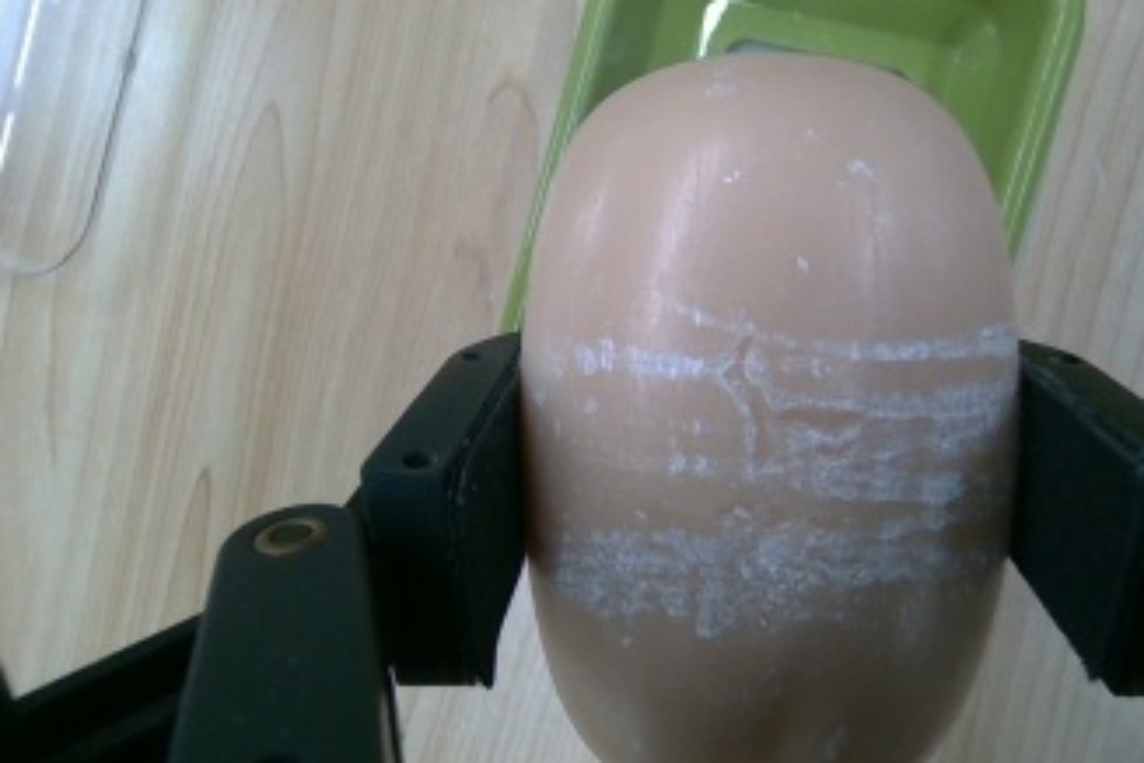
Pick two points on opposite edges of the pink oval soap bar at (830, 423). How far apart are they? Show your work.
Actual span ≈ 5.0 cm
Edges: (526, 423), (1012, 423)
Span in the image = 1012 − 526 = 486 px
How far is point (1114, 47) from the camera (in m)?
0.166
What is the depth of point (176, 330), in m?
0.200
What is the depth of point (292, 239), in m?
0.194
